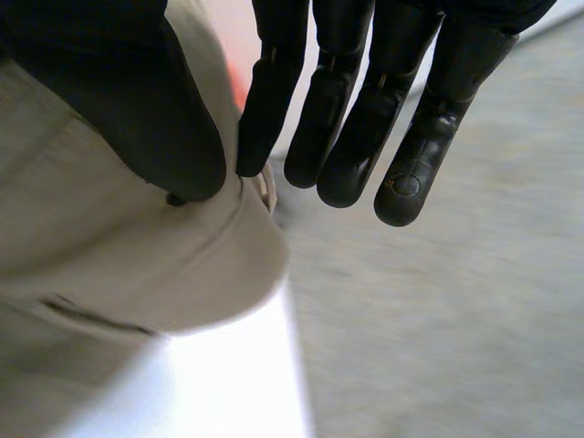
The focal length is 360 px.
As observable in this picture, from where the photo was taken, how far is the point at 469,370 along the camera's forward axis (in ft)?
1.421

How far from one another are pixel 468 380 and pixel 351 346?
0.154 metres

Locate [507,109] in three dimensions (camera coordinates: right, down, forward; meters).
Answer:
(0.404, -0.196, 0.658)

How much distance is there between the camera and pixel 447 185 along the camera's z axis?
61.5 centimetres

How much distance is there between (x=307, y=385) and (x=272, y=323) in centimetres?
11.2

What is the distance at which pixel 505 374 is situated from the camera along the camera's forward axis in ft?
1.359

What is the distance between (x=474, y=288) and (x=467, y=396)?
0.460ft

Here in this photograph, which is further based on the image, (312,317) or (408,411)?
(312,317)

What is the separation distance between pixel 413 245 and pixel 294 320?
223mm

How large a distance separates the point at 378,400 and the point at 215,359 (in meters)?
0.259

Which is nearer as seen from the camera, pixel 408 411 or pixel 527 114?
pixel 408 411

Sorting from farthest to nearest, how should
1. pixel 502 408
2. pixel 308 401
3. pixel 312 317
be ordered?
pixel 312 317 > pixel 308 401 > pixel 502 408

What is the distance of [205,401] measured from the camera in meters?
0.271

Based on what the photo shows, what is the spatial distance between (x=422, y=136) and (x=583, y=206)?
52.0 cm

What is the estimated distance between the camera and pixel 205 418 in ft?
0.862

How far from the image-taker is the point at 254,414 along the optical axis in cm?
32.8

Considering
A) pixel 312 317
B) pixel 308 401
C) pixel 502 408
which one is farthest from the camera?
pixel 312 317

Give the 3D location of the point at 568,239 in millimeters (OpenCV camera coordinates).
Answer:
(373, 31, 474)

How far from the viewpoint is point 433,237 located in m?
0.565

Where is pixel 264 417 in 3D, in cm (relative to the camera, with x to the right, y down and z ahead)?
(-2.4, 19.4, 34.3)

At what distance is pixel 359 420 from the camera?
454 mm

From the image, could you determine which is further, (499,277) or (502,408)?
(499,277)

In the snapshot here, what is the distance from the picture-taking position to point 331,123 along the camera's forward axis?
0.443 feet
